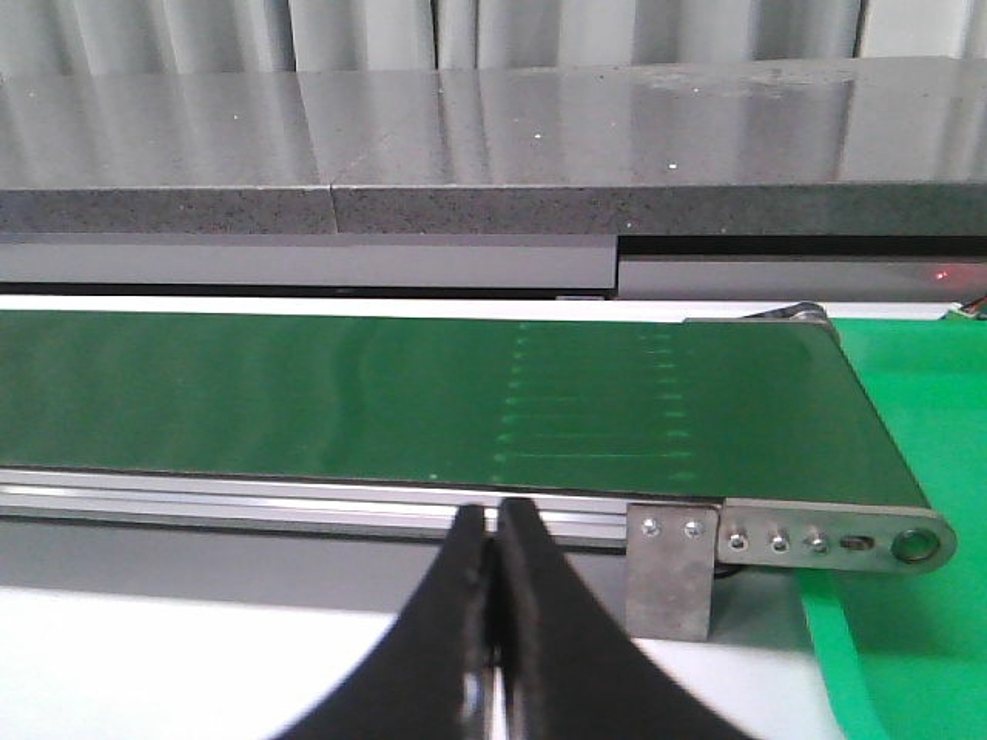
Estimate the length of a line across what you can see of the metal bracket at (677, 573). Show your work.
True size ≈ 3.3 cm
Opposite edges: (626, 570), (712, 576)
Apparent size = √((712 − 626)² + (576 − 570)²) = 86 px
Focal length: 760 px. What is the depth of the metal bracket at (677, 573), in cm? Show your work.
Distance from the camera = focal length × true size ÷ apparent size = 760 × 3.3 ÷ 86 = 29.2 cm
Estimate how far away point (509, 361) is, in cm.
38.9
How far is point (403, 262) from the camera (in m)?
0.625
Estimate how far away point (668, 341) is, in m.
0.400
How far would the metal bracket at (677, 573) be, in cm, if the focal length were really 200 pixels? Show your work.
Distance from the camera = focal length × true size ÷ apparent size = 200 × 3.3 ÷ 86 = 7.7 cm
